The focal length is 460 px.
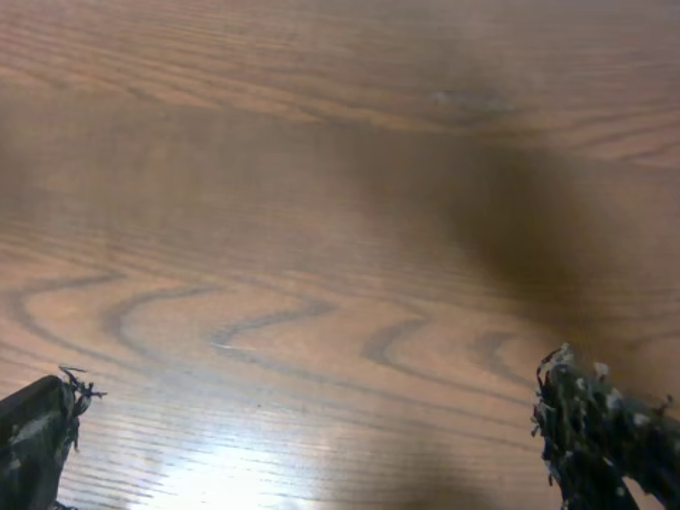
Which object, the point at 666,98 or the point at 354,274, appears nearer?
the point at 354,274

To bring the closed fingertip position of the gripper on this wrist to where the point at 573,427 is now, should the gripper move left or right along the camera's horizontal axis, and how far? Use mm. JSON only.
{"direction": "right", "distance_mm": 50}

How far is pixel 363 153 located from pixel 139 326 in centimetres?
26.4

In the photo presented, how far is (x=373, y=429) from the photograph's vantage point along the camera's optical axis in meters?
0.392

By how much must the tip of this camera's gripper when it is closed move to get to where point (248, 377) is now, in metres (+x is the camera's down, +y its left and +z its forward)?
(0.072, 0.070, 0.299)

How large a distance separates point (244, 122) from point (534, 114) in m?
0.289

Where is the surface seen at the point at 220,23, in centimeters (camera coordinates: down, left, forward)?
(-24.6, 12.7, 47.6)

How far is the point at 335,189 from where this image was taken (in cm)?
44.0

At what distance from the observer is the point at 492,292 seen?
427 millimetres

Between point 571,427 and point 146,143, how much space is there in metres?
0.445

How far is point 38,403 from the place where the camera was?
7.6cm

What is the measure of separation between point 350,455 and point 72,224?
0.328 m

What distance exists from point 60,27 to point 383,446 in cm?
52.9

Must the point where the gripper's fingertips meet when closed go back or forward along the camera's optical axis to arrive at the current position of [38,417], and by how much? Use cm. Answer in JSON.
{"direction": "back", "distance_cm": 2.0}

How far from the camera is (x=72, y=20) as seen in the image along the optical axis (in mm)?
464

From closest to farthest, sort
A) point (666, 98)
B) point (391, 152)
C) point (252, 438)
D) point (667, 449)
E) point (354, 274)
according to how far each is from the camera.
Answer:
point (667, 449) → point (252, 438) → point (354, 274) → point (391, 152) → point (666, 98)

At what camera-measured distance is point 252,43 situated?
472mm

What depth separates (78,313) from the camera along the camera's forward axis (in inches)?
15.53

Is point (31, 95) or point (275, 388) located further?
point (31, 95)

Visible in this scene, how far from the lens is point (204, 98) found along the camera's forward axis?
45.3 cm

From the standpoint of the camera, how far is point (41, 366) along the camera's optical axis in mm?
382

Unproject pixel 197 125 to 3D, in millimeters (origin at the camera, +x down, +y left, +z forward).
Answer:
(-129, 142, 446)

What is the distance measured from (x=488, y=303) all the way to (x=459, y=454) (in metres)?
0.130

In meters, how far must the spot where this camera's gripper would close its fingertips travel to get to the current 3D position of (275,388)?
0.313

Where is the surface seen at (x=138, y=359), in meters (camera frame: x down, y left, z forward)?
(0.092, 0.178, 0.390)

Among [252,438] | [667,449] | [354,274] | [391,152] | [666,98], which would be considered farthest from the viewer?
[666,98]
